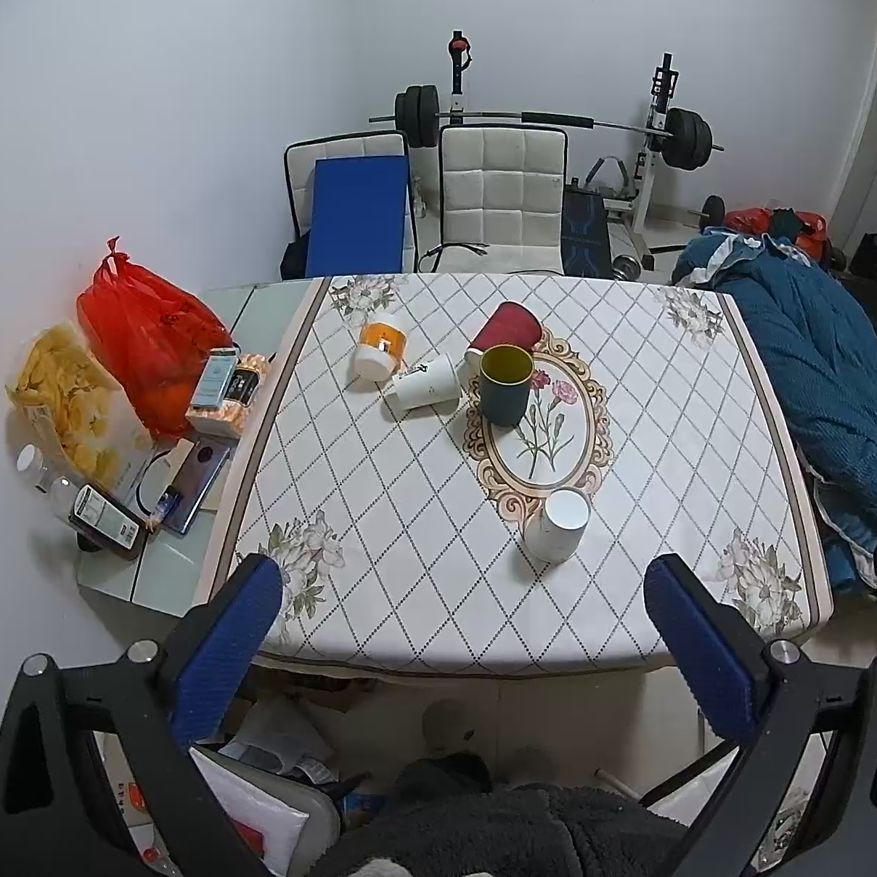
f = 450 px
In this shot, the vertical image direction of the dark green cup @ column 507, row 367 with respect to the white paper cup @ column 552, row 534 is up.
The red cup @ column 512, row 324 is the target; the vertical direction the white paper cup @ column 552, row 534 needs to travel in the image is up.
